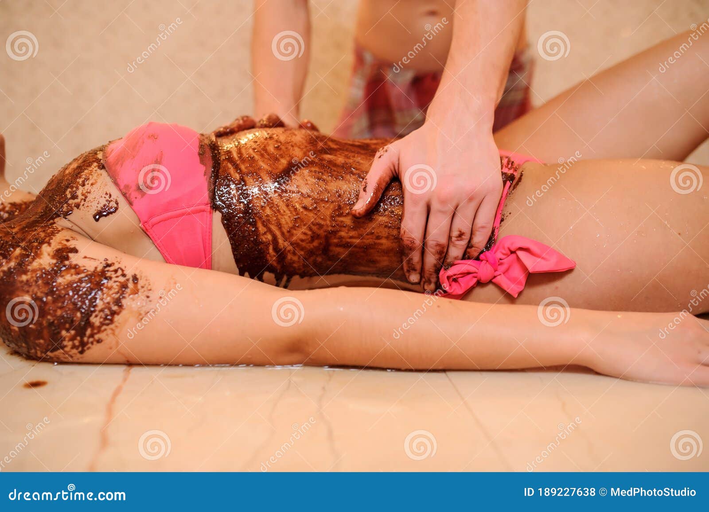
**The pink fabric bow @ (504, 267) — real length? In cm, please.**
About 12.7 centimeters.

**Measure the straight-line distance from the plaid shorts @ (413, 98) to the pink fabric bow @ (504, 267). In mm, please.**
About 432 millimeters.

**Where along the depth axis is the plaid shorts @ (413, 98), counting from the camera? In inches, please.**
Roughly 38.8 inches.

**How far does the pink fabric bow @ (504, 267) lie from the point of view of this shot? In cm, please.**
Roughly 63.4 centimeters.

